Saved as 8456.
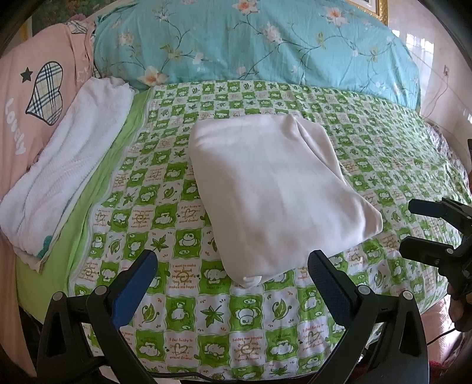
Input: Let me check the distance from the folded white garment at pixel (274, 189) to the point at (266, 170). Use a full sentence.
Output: A string stretched from the folded white garment at pixel (274, 189) to the point at (266, 170) would measure 3.7 centimeters.
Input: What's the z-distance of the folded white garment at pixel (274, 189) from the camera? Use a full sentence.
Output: The folded white garment at pixel (274, 189) lies at roughly 22.8 centimeters from the camera.
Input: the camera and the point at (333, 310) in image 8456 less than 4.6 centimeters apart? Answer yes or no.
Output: no
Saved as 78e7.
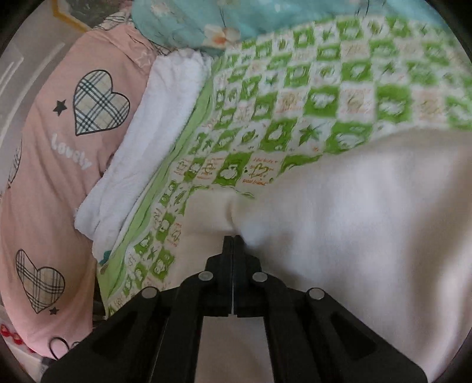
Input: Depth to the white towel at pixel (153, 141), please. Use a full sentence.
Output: The z-distance from the camera to the white towel at pixel (153, 141) is 39.9 centimeters.
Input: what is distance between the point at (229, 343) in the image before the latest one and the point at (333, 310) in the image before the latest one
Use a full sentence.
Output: The estimated distance from the point at (333, 310) in the image before the latest one to the point at (229, 343) in the image before the latest one is 14.8 centimeters.
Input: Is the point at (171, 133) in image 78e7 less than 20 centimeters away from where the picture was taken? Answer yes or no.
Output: no
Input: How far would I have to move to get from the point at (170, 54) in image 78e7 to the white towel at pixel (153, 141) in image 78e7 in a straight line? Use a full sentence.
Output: Going straight from the point at (170, 54) in image 78e7 to the white towel at pixel (153, 141) in image 78e7 covers 31.0 centimeters.
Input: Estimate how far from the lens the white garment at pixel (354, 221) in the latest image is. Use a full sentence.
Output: The camera is separated from the white garment at pixel (354, 221) in the latest image by 8.8 centimeters.
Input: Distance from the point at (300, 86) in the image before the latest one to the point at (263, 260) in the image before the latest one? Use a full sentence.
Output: From the point at (263, 260) in the image before the latest one to the point at (300, 86) in the image before the latest one it is 59.3 centimeters.
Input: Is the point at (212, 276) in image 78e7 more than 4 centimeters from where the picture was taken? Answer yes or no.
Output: yes
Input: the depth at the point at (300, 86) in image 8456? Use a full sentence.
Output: Measured from the camera, the point at (300, 86) in image 8456 is 50.7 centimeters away.
